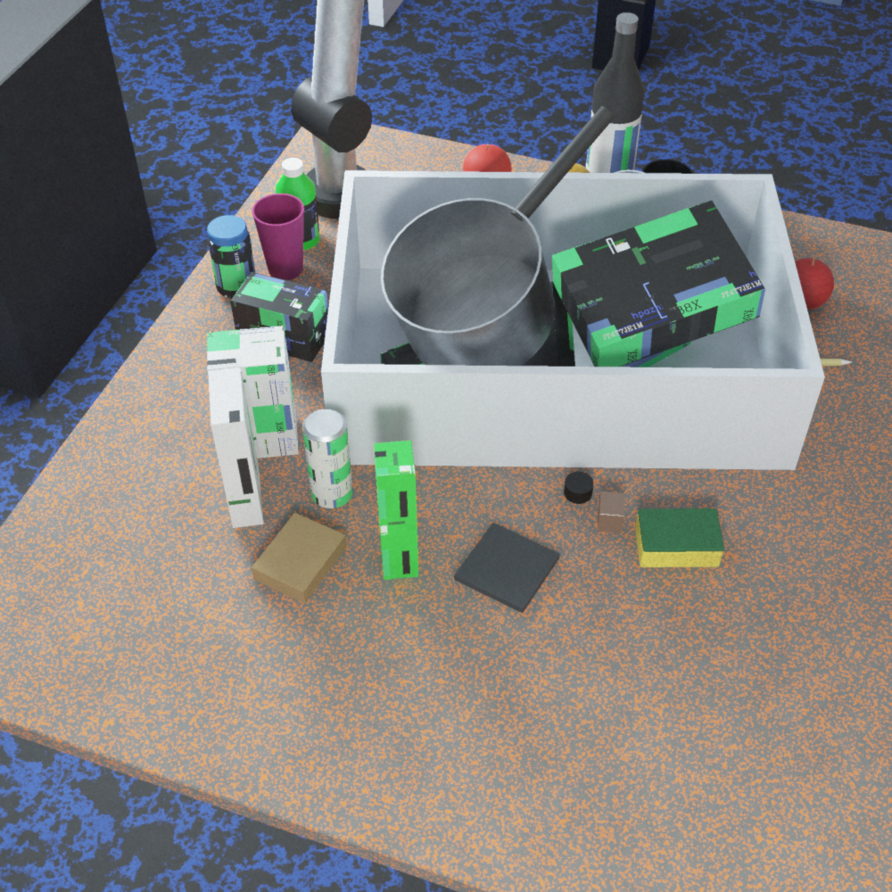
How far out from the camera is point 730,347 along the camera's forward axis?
1.75 meters

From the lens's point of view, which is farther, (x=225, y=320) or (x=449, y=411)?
(x=225, y=320)

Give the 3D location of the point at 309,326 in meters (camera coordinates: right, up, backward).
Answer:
(-0.185, 0.164, -1.688)

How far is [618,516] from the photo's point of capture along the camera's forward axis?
151.0cm

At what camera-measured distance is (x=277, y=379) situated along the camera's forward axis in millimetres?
1514

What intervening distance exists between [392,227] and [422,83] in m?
2.16

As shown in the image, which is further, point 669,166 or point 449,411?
point 669,166

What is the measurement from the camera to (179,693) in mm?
1386

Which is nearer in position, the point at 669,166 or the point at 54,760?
the point at 669,166

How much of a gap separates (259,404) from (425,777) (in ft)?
1.67

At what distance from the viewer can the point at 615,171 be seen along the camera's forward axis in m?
1.92

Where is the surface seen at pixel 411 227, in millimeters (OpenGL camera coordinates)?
(-43, 273, -1553)

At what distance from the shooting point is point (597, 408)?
1.52 m

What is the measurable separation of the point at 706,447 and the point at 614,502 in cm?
14.9

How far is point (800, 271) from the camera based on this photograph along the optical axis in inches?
69.33

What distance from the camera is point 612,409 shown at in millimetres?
1523

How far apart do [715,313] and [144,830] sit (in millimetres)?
1389
